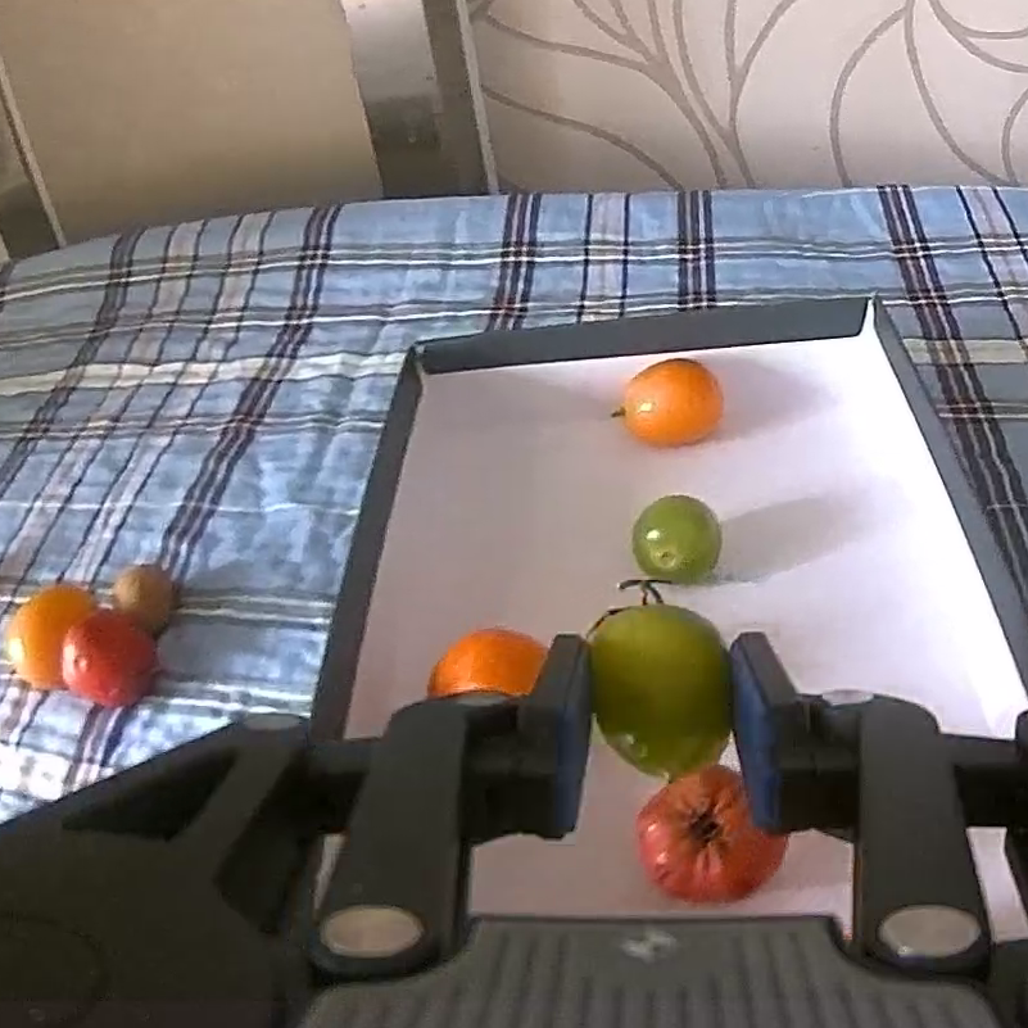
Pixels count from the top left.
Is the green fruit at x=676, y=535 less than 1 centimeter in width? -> no
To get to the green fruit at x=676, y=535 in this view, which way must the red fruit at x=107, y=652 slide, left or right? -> right
